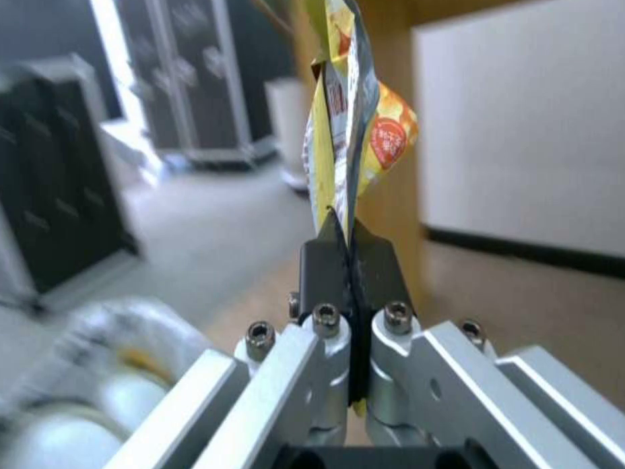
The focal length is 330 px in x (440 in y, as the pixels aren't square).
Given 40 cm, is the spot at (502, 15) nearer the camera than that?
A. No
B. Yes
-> A
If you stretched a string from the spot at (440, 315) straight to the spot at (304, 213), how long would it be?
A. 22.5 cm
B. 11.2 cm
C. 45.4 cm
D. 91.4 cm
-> D
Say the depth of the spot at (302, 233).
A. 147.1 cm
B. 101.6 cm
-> A
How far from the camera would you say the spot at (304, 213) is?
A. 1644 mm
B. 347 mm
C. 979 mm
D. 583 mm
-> A
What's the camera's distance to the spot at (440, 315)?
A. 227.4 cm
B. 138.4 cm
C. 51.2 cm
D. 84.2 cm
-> D
